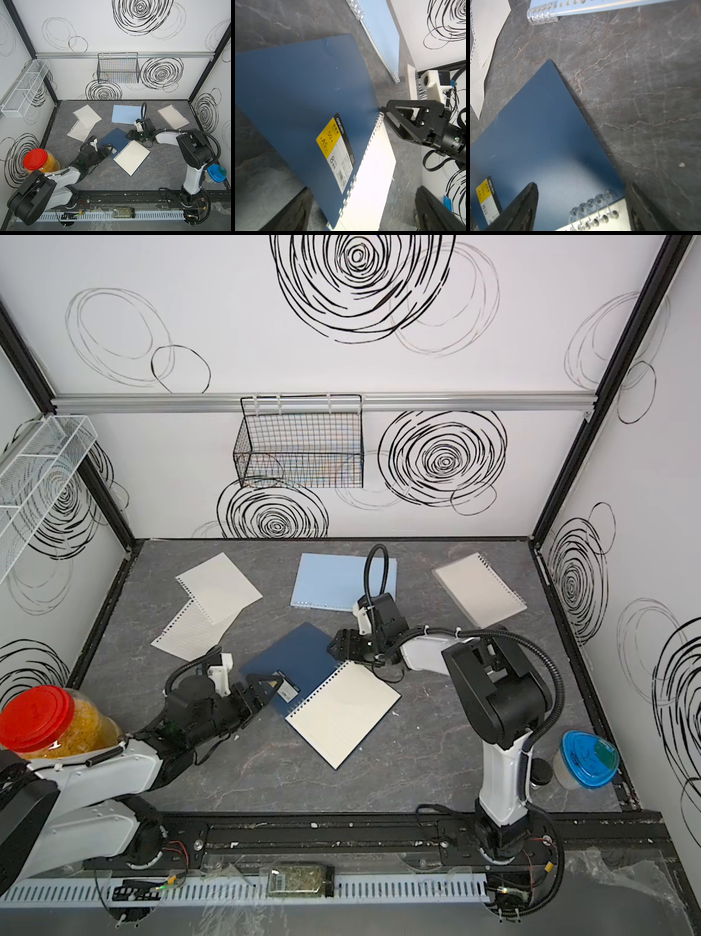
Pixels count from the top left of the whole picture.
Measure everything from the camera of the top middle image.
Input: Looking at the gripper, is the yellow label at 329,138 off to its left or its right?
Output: Left, as far as I can tell.
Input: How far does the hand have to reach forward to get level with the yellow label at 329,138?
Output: 2.5 in in the pointing direction.
